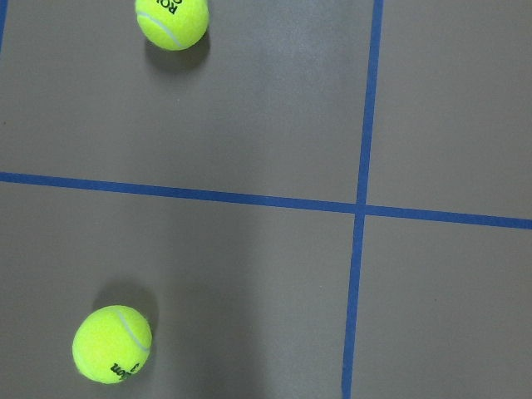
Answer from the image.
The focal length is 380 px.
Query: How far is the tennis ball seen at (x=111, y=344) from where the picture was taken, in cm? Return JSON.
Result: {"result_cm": 33.2}
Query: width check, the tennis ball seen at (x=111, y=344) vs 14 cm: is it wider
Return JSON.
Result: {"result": false}
